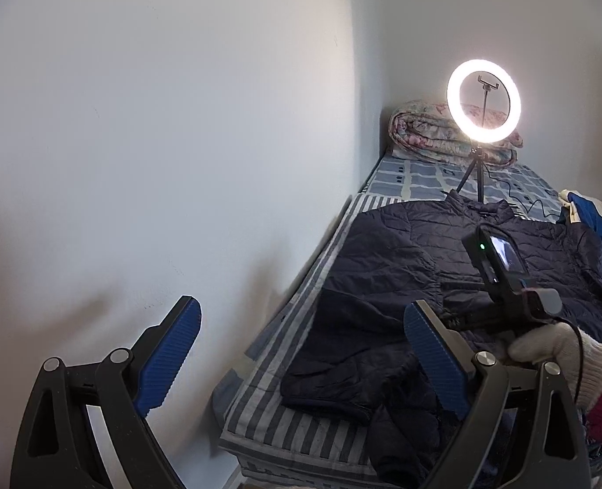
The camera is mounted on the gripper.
Operator: When you look at this picture and think about how far things are from the camera, which would you say is nearer, the spot at pixel (307, 397) or the spot at pixel (173, 38)? Return JSON.
Robot: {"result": "spot at pixel (173, 38)"}
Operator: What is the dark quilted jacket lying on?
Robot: It is spread out on a bed with a striped cover.
Operator: Along the viewing direction, how far away is the rolled floral quilt located at (422, 134) in centimeters? Return JSON.
Robot: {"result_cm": 118.7}
Operator: Quick one: depth of the white wall located at (145, 125) in centimeters? Return JSON.
Robot: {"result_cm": 15.6}
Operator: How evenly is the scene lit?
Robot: Unevenly, with one very bright spot
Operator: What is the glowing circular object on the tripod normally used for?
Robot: It is a ring light, used to light up a subject for photos or videos.
